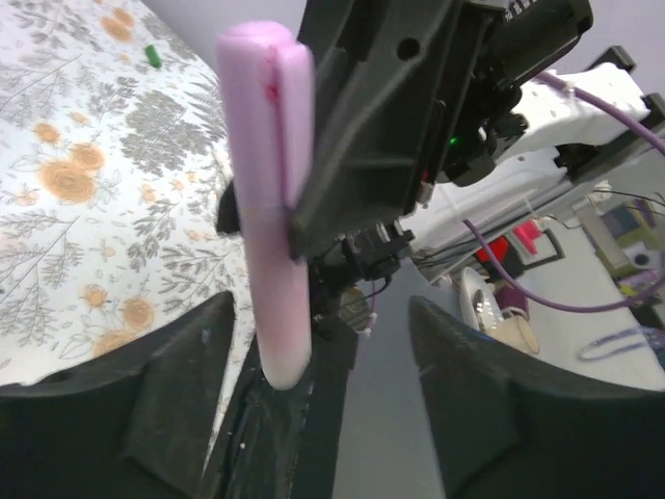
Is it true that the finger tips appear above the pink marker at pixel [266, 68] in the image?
no
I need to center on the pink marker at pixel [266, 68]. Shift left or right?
left
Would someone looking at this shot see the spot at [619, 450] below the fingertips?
yes
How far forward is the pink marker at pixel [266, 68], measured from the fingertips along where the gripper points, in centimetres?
0.7
